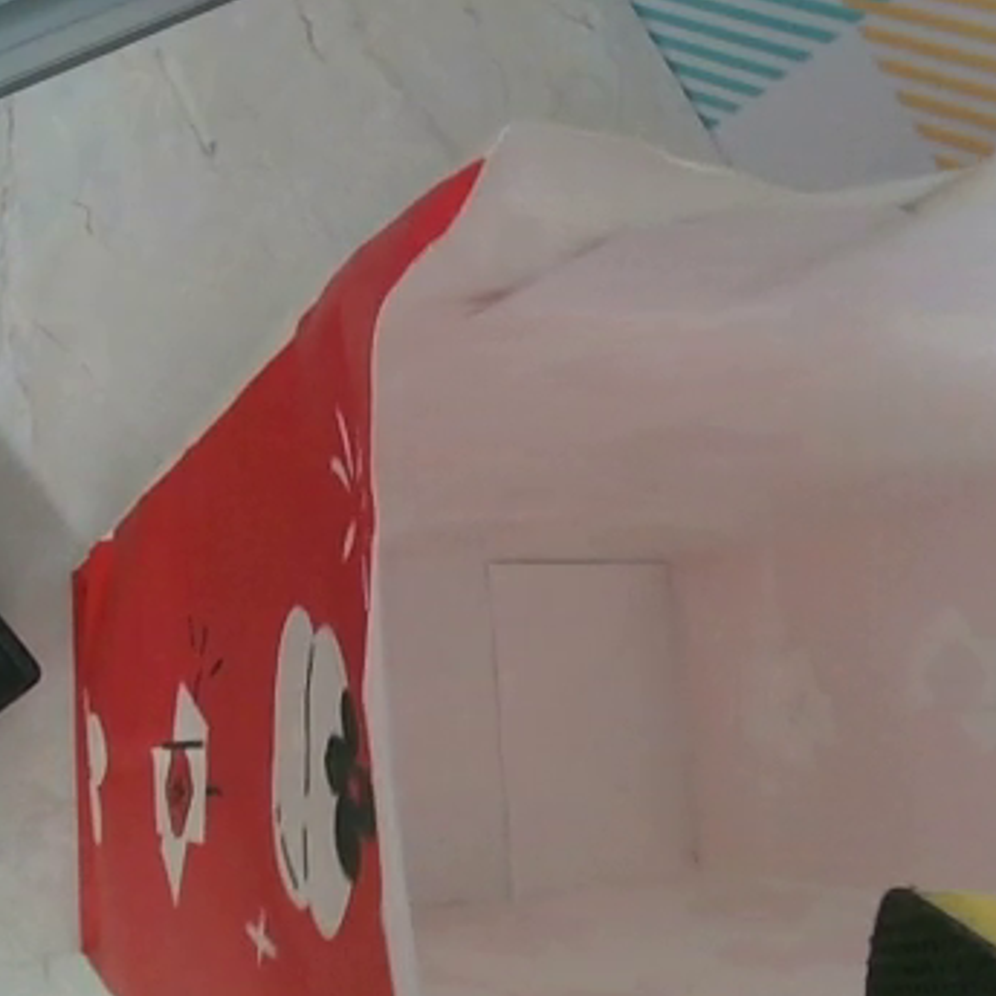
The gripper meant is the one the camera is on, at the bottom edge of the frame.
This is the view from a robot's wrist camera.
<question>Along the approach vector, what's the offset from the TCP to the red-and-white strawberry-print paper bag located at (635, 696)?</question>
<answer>26.1 centimeters</answer>
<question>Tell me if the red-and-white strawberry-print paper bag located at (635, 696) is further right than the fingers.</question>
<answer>yes</answer>
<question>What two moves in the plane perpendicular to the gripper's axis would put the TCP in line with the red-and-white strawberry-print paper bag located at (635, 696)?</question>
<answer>8.7 centimeters right, 15.6 centimeters down</answer>
